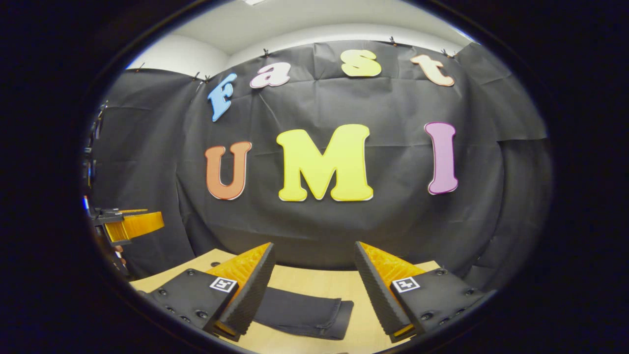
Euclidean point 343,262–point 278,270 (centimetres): 31.5
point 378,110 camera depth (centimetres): 55.5
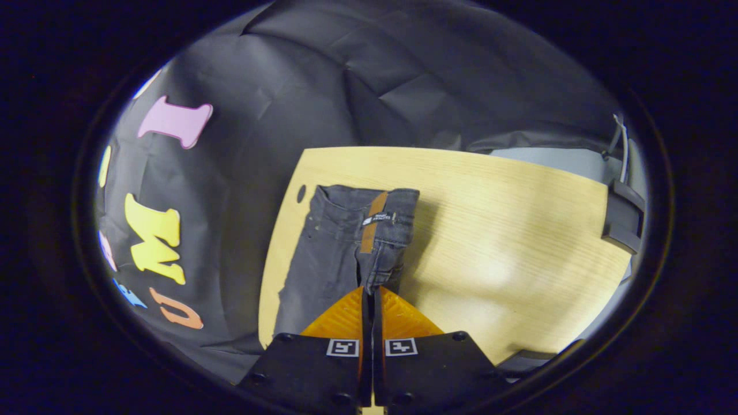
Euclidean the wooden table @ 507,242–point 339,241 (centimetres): 23.0
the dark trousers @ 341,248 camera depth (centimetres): 27.6
